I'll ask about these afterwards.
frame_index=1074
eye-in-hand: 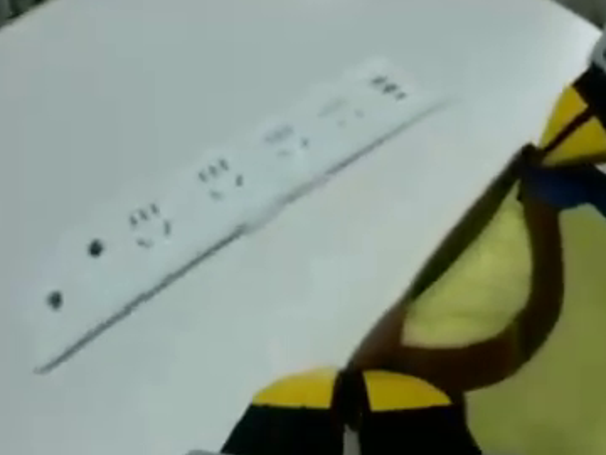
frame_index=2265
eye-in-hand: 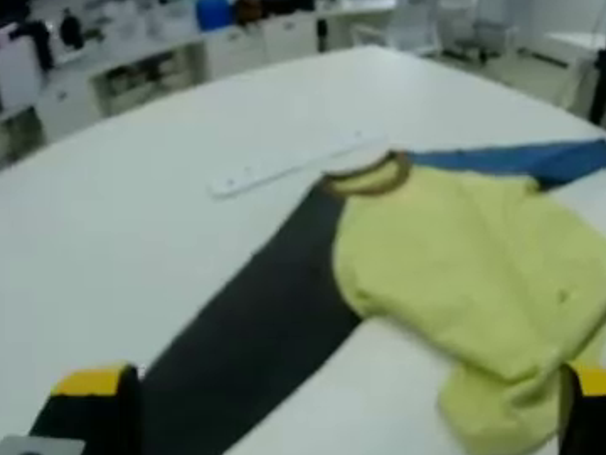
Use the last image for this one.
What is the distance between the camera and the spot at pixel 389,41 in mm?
Maybe 2030 mm.

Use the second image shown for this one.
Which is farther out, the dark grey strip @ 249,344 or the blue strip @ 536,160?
The blue strip is the more distant one.

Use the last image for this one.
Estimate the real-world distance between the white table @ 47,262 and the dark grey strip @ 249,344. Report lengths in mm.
~356 mm

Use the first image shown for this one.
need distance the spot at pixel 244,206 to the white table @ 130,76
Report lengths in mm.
I'd say 165 mm.

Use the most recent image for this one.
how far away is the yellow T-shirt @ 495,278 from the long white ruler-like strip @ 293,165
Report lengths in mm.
Just about 333 mm.

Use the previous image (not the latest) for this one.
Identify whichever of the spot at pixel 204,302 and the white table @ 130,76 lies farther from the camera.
The white table @ 130,76 is the more distant one.

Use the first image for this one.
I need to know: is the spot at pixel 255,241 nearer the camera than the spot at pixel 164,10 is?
yes

